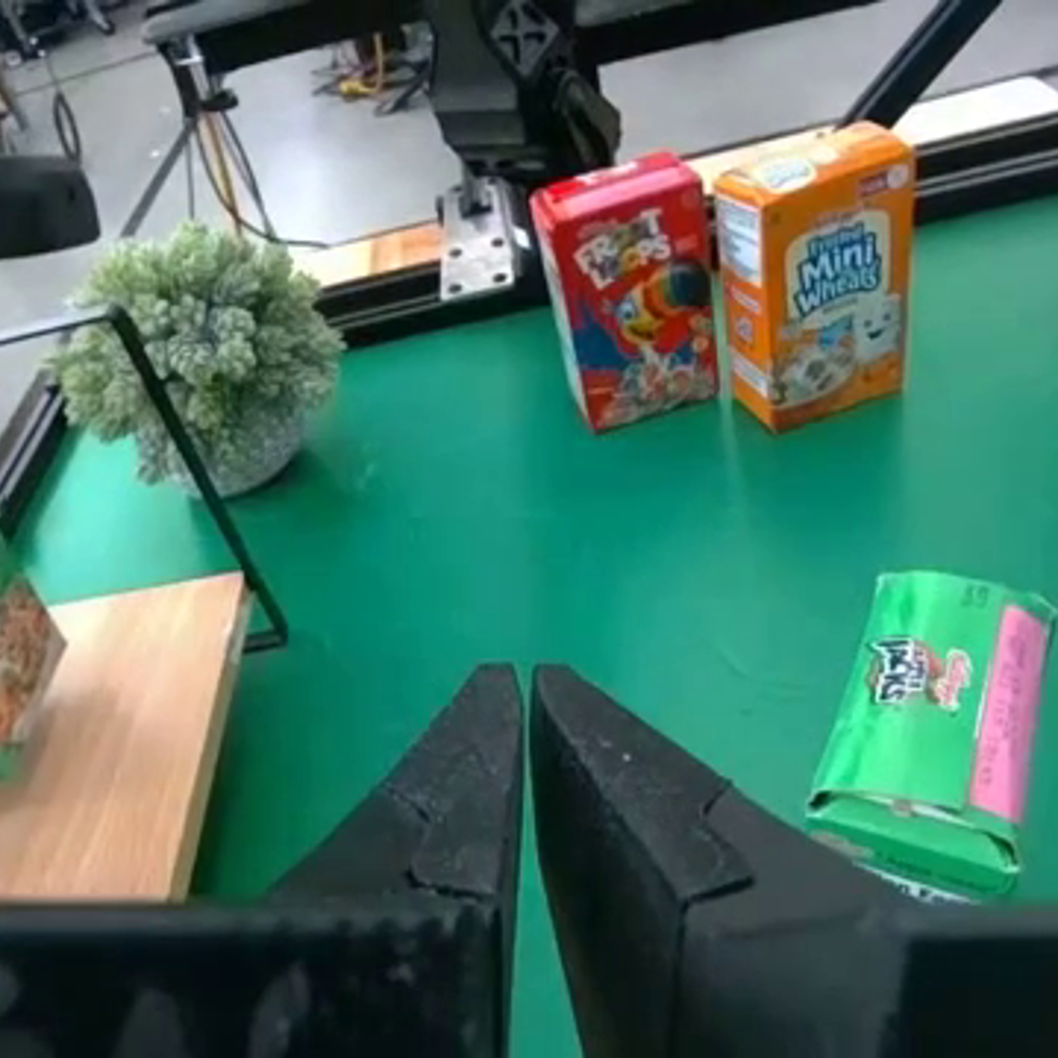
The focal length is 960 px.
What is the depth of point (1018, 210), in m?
0.56
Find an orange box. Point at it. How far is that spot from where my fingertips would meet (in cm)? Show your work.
Where the fingertips would meet: at (525, 704), depth ≈ 11.0 cm
Orange box: at (818, 189), depth ≈ 39.5 cm
Ahead = object depth − fingertip depth = 39.5 − 11.0 = 28.5 cm
Right of the fingertips ≈ 14.9 cm
Down from the fingertips ≈ -16.5 cm
Straight-line distance = √(ahead² + right² + down²) = √(28.5² + 14.9² + (-16.5)²) = 36.1 cm
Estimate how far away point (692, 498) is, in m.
0.45
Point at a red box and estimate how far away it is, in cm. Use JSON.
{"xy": [621, 221], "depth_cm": 43.4}
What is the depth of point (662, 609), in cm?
40.6
